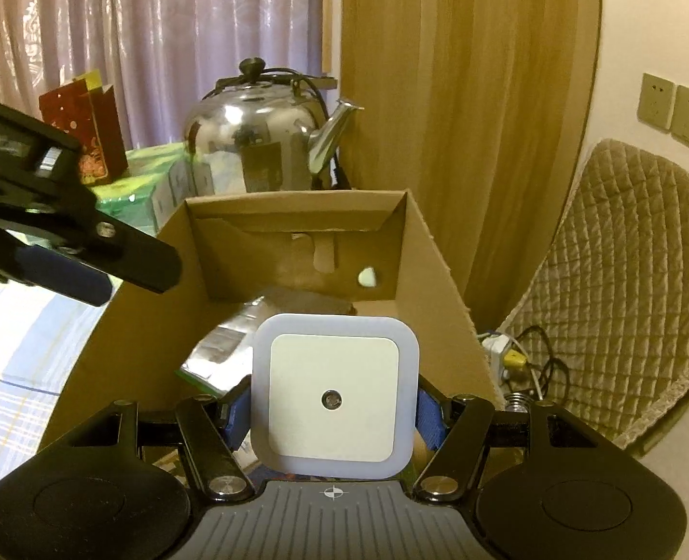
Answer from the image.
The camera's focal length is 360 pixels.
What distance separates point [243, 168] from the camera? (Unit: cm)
Approximately 45.6 cm.
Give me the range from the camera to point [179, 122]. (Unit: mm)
Maybe 1253 mm.
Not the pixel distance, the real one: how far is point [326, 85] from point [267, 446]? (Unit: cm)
The distance is about 50.1 cm.
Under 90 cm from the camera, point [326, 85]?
Yep.
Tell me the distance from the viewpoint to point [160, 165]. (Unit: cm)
It's about 48.0 cm away.
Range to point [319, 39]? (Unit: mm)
1109 mm, roughly.
